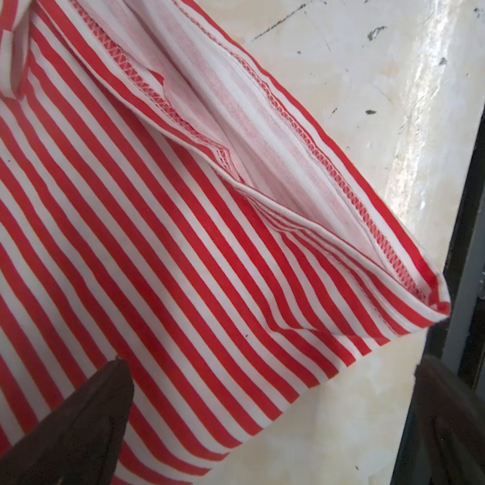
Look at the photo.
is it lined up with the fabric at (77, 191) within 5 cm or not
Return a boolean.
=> false
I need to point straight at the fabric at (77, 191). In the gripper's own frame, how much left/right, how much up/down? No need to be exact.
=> left 8 cm and up 3 cm
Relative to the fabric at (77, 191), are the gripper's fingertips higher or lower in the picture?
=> lower
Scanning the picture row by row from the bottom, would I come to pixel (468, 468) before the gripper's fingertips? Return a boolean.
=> true
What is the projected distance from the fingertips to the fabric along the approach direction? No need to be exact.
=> 7 cm
